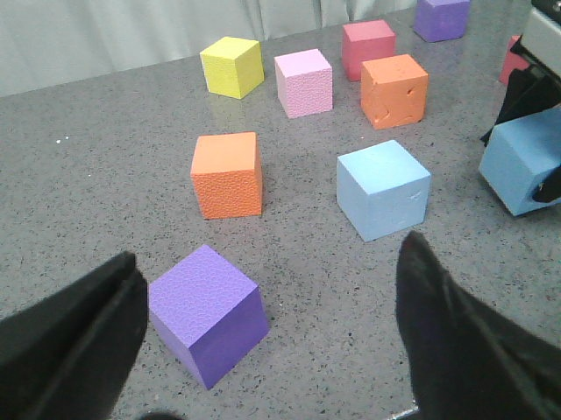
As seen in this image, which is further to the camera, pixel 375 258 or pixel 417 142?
pixel 417 142

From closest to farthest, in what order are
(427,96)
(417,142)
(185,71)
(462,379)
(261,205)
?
(462,379) → (261,205) → (417,142) → (427,96) → (185,71)

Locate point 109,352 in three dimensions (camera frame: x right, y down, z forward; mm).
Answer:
(-35, 33, 88)

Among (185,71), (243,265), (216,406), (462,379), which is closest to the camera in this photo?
(462,379)

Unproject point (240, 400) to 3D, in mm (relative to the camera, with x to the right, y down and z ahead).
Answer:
(-28, 143, 295)

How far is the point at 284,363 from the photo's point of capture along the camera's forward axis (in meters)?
0.311

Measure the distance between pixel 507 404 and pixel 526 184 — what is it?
0.330 metres

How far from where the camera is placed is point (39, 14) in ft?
2.064

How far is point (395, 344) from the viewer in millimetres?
314

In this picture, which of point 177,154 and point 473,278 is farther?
point 177,154

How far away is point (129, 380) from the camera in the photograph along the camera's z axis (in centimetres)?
31.3

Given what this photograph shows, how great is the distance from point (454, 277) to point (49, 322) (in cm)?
33.5

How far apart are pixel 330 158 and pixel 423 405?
401 mm

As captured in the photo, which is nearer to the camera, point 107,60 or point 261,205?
point 261,205

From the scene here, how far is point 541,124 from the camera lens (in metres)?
0.370

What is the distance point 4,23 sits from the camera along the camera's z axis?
2.040 feet

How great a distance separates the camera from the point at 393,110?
0.504 m

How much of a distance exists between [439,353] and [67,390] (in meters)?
0.071

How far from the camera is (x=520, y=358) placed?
2.74 inches

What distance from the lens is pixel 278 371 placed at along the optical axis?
12.08 inches

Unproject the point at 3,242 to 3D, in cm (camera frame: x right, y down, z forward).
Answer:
(-27.8, 5.2, 43.3)

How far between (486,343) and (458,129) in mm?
472

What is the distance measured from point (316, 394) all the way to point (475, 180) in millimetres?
267
